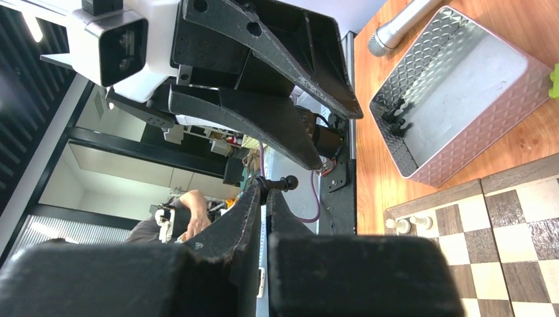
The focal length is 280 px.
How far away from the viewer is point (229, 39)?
0.188 metres

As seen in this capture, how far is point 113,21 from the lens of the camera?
0.161 metres

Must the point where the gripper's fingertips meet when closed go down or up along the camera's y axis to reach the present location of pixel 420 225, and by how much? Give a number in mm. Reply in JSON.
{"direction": "down", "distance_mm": 63}

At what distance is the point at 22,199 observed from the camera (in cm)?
337.0

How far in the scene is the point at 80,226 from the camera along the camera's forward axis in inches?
138.99

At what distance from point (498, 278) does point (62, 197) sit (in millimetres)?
4676

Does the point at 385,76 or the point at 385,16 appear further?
the point at 385,16

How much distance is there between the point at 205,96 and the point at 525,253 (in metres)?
0.292

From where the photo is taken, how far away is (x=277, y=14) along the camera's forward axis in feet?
0.599

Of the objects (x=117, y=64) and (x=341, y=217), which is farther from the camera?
(x=341, y=217)

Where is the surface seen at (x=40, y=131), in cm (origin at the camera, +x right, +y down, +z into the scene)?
(-309.0, -32.8, 366.3)

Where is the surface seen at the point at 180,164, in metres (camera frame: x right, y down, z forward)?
(-1.425, 0.107, 4.209)

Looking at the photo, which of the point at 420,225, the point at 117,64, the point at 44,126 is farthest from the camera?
the point at 44,126

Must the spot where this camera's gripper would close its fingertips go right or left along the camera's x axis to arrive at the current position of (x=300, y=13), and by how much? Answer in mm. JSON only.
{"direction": "right", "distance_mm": 22}

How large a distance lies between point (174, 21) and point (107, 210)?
4451mm

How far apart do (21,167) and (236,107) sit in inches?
180.19

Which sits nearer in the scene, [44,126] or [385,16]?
[385,16]

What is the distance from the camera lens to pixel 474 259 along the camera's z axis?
0.894ft

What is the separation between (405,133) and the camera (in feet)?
1.439

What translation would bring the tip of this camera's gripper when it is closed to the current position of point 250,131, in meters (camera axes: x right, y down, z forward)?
(-0.013, -0.037, 0.061)

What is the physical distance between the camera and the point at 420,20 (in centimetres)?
46.8

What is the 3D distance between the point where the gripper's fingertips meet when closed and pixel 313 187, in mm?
525

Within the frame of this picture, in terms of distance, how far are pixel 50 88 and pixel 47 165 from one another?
985 millimetres

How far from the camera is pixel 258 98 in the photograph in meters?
0.230

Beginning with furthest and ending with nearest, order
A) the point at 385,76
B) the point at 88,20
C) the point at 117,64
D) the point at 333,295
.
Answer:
1. the point at 385,76
2. the point at 117,64
3. the point at 88,20
4. the point at 333,295

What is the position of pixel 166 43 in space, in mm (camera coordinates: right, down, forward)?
(-72, -74, 183)

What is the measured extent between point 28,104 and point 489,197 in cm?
446.9
